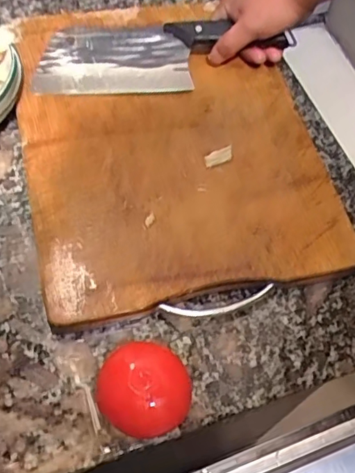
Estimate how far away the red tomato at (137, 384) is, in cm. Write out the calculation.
Opposite edges: (144, 341), (144, 439)
Actual size ≈ 7.9 cm
Size in pixels = 439 − 341 = 98 px
Focal length ≈ 510 px
Distance from the camera = focal length × actual size ÷ size in pixels = 510 × 7.9 ÷ 98 = 41.1 cm
